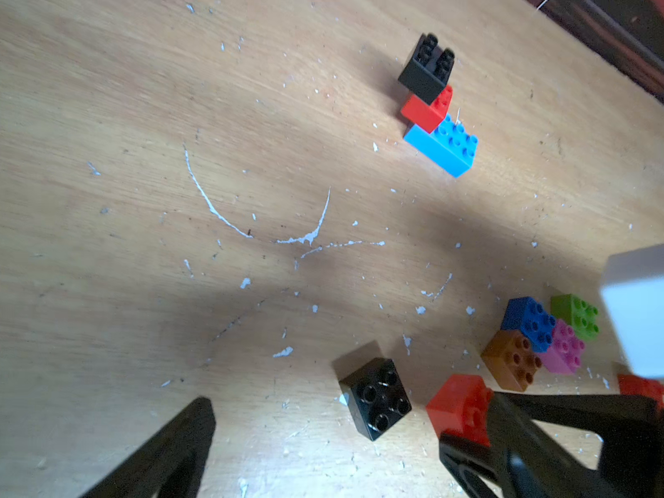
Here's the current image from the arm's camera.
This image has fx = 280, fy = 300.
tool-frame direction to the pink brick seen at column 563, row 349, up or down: down
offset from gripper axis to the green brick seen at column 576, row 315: 8.4 inches right, 3.1 inches down
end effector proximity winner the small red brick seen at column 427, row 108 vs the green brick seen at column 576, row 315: small red brick
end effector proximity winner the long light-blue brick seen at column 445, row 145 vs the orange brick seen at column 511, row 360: orange brick
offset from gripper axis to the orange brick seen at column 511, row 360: 4.9 inches right, 2.9 inches down
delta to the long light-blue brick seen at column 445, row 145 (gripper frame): 3.6 inches right, 2.1 inches up, 7.8 inches forward
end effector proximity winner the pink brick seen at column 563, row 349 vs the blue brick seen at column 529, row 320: blue brick
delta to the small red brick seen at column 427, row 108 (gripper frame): 2.7 inches right, 3.2 inches up, 7.3 inches forward
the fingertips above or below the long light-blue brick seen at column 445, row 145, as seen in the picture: below
